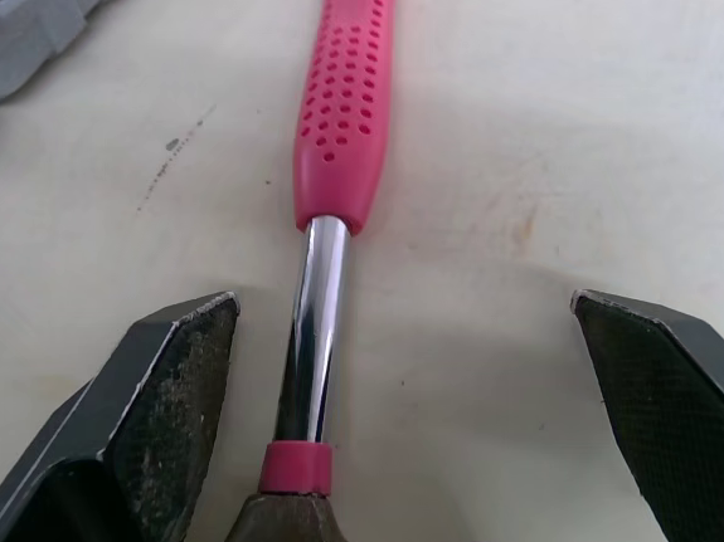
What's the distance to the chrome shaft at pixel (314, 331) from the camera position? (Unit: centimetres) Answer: 9.5 cm
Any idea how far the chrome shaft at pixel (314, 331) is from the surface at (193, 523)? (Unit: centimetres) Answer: 4.0 cm
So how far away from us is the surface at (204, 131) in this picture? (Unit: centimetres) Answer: 12.5 cm
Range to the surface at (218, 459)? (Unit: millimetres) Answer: 89 mm
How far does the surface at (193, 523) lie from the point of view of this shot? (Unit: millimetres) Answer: 85 mm
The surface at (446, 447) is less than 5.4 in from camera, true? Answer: yes
